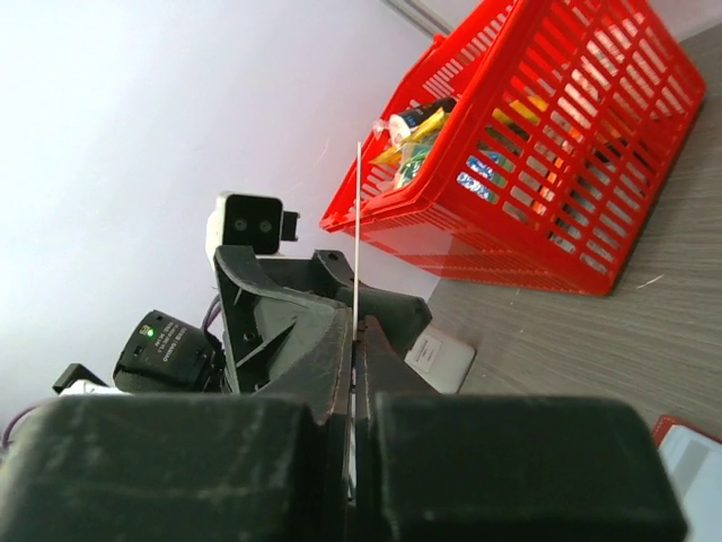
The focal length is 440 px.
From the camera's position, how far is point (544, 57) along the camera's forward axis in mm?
369

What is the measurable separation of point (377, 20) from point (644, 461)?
908 millimetres

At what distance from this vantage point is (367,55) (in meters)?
0.807

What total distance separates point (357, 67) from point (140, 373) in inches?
27.03

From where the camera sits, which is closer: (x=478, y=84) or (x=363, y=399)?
(x=363, y=399)

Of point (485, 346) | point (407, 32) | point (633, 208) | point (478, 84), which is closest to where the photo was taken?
point (478, 84)

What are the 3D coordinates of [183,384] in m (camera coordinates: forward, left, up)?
(0.299, 0.122, -0.078)

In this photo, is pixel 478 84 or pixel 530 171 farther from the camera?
pixel 530 171

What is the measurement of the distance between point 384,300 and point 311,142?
2.088ft

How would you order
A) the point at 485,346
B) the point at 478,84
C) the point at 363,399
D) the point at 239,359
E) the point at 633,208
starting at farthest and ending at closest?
the point at 485,346 > the point at 633,208 > the point at 478,84 > the point at 239,359 > the point at 363,399

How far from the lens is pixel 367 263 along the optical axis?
2.757ft

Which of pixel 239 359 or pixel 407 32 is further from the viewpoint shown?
pixel 407 32

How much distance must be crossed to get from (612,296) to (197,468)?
1.559ft

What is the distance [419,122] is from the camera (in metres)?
0.666

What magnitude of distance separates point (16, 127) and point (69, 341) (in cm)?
33.6

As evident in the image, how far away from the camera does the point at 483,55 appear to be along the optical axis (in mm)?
610

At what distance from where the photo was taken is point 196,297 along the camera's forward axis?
75.4 cm

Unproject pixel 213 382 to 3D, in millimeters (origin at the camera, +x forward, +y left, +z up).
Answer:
(311, 105, -79)

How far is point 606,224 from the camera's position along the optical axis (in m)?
0.441

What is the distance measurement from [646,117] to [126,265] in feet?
2.418

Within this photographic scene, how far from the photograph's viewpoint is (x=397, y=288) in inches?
33.72

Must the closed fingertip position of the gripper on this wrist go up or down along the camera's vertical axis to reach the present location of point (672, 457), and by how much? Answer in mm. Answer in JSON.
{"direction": "down", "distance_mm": 110}

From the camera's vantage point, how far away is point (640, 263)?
421 mm

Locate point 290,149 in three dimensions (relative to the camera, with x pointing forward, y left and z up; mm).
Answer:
(787, 129, 215)

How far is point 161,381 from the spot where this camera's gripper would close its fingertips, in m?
0.209

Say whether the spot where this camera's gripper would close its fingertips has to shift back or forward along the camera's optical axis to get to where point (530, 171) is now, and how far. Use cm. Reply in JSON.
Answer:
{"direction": "forward", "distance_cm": 23.1}

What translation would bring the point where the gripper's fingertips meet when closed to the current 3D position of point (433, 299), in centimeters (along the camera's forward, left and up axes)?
(63.6, -12.9, -3.4)
